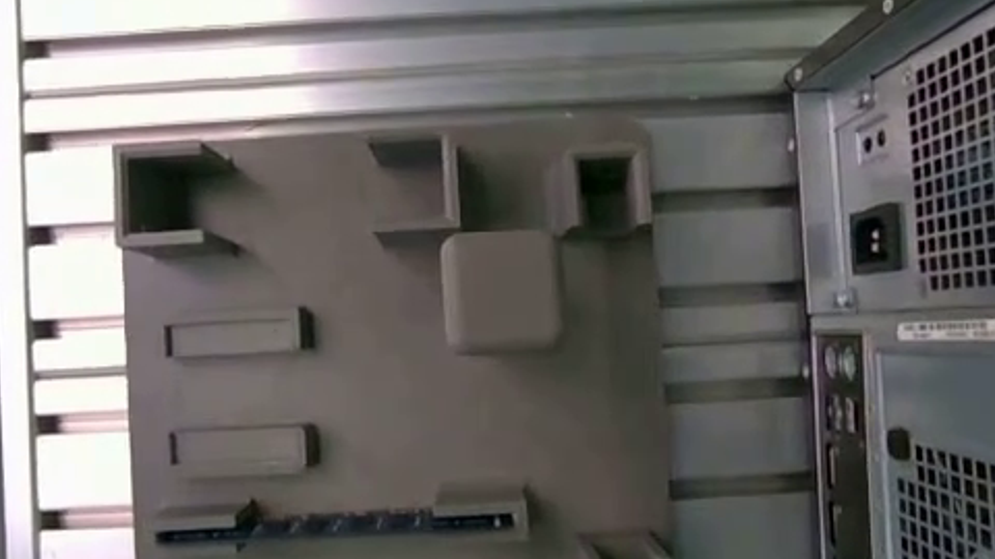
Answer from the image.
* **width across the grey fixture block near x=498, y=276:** 2.8 cm
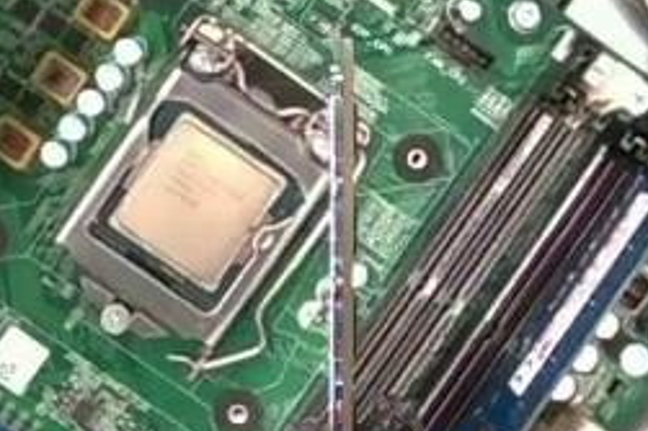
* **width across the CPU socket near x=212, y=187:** 4.7 cm
